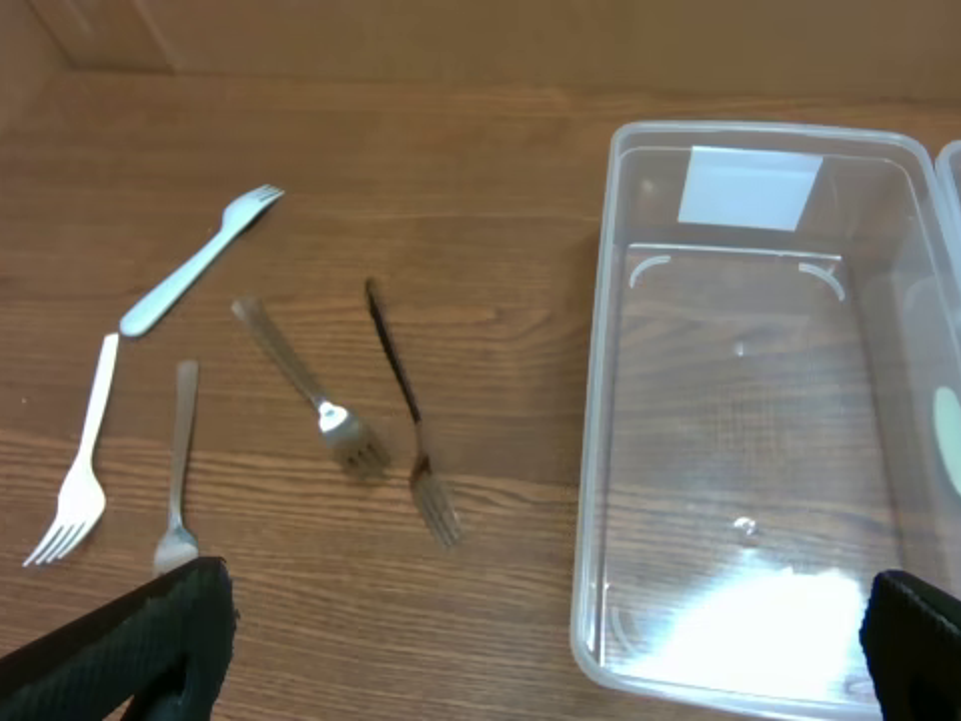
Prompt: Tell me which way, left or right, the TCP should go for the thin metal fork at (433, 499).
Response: Left.

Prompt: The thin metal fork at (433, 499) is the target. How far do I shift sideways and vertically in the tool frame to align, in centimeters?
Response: 6.8 cm left, 16.4 cm down.

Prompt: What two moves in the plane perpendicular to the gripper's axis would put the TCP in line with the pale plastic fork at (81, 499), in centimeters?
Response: 27.7 cm left, 16.6 cm down.

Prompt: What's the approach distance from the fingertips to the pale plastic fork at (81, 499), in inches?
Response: 9.1 in.

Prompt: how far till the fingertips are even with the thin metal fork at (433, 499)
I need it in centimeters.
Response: 23.1 cm.

